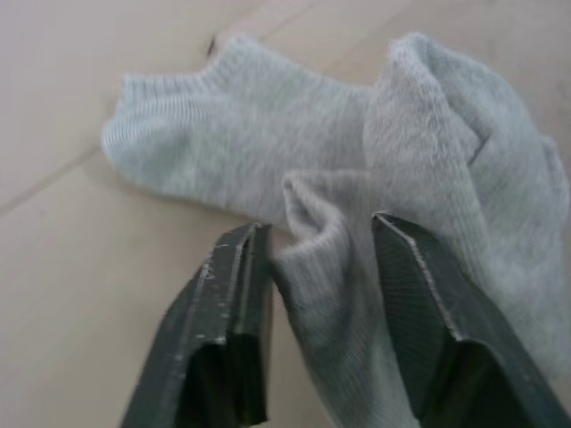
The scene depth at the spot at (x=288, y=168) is 14.2 centimeters.
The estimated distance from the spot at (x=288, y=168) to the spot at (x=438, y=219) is 7.3 centimeters.
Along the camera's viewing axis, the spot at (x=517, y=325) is 8.0 centimeters out.
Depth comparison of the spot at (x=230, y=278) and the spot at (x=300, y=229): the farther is the spot at (x=300, y=229).
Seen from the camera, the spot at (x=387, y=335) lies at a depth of 8.6 centimeters.
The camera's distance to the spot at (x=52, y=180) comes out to 15.5 centimeters.
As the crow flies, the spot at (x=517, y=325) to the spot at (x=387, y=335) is 2.9 centimeters.
